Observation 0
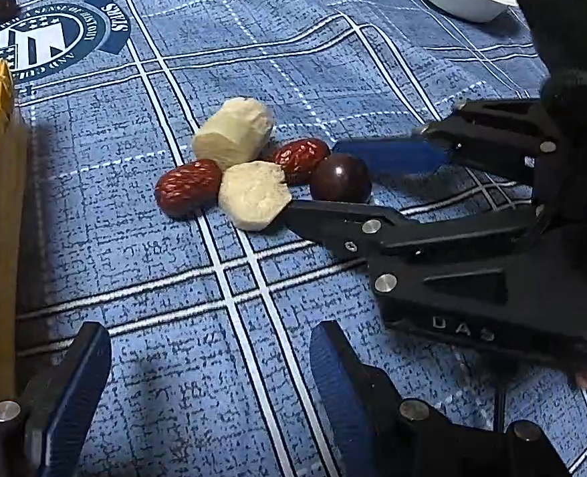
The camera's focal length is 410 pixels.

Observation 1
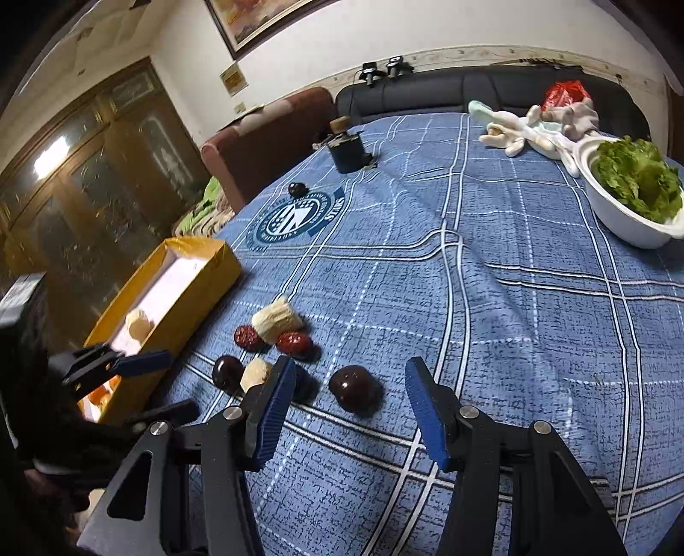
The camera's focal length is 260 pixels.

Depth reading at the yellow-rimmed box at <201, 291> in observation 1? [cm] 24cm.
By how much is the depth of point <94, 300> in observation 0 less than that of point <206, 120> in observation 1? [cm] 205cm.
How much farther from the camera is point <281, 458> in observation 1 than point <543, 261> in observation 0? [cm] 3cm.
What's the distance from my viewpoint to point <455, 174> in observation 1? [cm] 27cm.
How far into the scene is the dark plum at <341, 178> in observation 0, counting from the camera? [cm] 18cm.
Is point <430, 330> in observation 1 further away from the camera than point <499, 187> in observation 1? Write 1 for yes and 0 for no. 0
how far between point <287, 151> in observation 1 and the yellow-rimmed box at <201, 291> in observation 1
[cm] 140cm.
